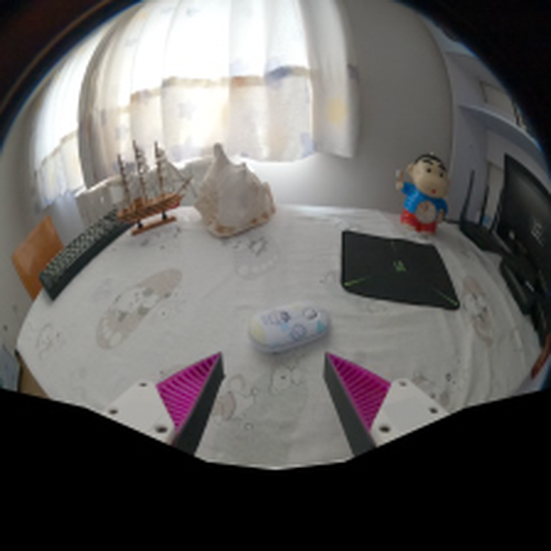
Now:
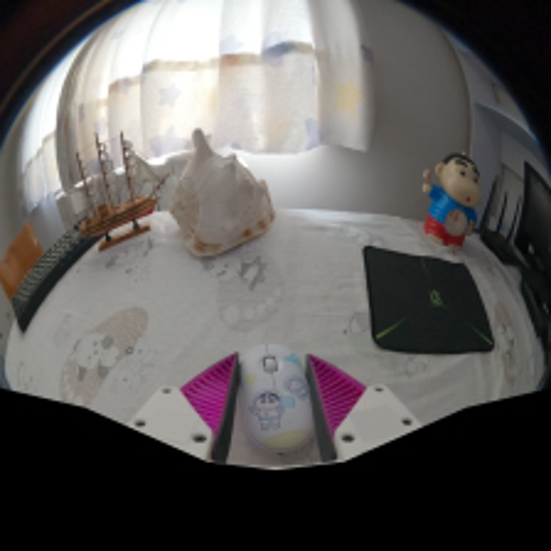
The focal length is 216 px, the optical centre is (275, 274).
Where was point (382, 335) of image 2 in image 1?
[349, 284]
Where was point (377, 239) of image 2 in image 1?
[355, 226]
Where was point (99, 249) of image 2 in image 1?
[132, 234]
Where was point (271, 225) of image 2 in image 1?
[273, 216]
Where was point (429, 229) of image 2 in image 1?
[404, 219]
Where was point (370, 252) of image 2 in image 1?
[347, 234]
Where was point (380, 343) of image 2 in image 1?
[347, 288]
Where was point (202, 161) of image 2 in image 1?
[221, 167]
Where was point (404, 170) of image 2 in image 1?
[389, 172]
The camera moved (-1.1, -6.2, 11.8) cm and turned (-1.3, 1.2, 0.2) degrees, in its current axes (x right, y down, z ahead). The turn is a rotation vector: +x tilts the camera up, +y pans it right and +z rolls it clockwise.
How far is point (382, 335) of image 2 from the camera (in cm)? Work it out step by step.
Match in image 1: (349, 284)
Lens distortion: too large to triangulate
Depth ≈ 22.1 cm
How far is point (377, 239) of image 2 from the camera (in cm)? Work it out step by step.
Match in image 1: (355, 226)
Lens distortion: too large to triangulate
Depth ≈ 37.6 cm
